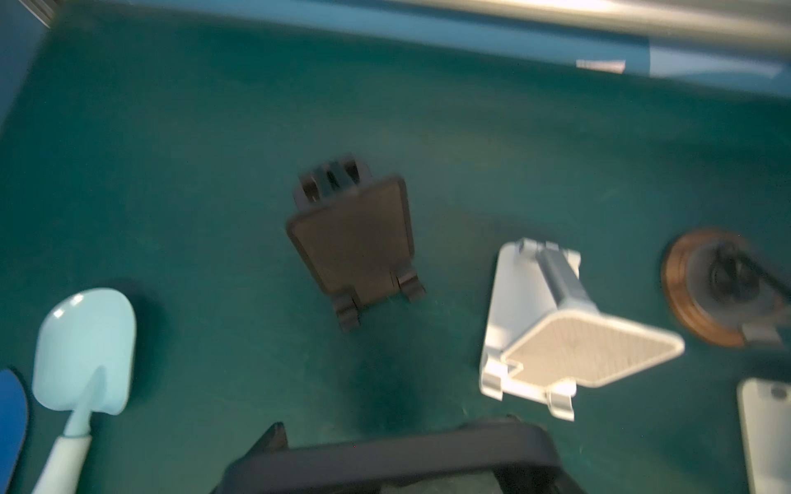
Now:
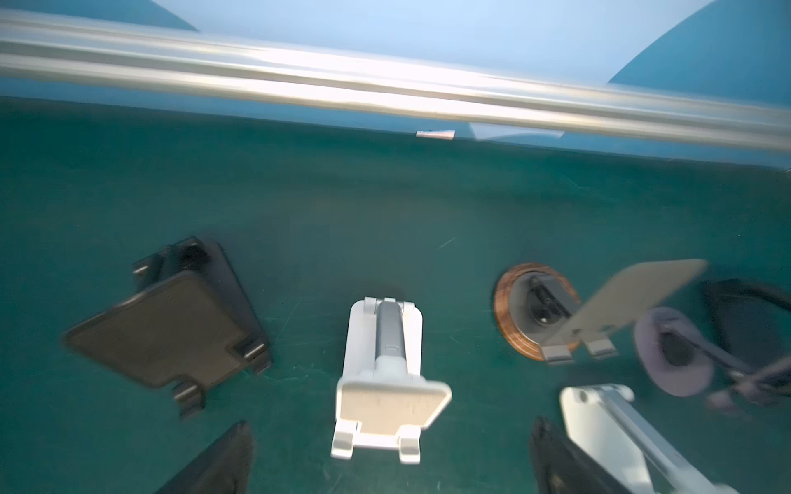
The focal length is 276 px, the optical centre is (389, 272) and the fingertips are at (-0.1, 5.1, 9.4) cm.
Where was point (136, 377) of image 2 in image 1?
[319, 279]
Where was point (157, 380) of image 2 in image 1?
[332, 287]
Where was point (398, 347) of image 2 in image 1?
[584, 293]
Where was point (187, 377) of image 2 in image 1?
[352, 290]
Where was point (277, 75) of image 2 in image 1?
out of view
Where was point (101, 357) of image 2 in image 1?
[305, 251]
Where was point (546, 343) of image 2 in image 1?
[746, 323]
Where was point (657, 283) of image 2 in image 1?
out of view
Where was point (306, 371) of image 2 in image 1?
[448, 308]
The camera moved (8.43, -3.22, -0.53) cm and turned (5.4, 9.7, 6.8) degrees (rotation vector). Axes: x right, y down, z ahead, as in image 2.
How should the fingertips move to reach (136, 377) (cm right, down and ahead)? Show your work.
Match in image 1: (319, 279)
Lens distortion: small
With the camera's turn undone = (319, 279) rotated by (-5.4, -9.7, -6.8) degrees = (269, 318)
Disparity in x = 269 − 136 = 133 px
Pixels from centre = 269 − 389 = -120 px
Depth = (focal length × move right − pixels from centre × move ahead) / disparity = (276 × 8.43 − (-120) × (-0.53)) / 133 = (2326.68 − 63.6) / 133 = 2263.08 / 133 = 17.0 cm
Right of the camera ≈ -15.6 cm
Down from the camera ≈ 5.9 cm
Offset = (right, down, depth) − fingertips = (-15.6, 5.9, 17.0) − (-0.1, 5.1, 9.4) = (-15.5, 0.8, 7.6) cm
Is that point where the fingertips would close? no
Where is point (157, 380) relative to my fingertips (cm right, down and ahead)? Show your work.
Match in image 1: (332, 287)
Lens distortion: small
With the camera's turn undone = (332, 287) rotated by (-5.4, -9.7, -6.8) degrees = (284, 325)
Disparity in x = 284 − 157 = 127 px
Pixels from centre = 284 − 389 = -105 px
Depth = (focal length × move right − pixels from centre × move ahead) / disparity = (276 × 8.43 − (-105) × (-0.53)) / 127 = (2326.68 − 55.65) / 127 = 2271.03 / 127 = 17.9 cm
Right of the camera ≈ -15.0 cm
Down from the camera ≈ 6.4 cm
Offset = (right, down, depth) − fingertips = (-15.0, 6.4, 17.9) − (-0.1, 5.1, 9.4) = (-14.9, 1.3, 8.5) cm
Is that point where the fingertips would close? no
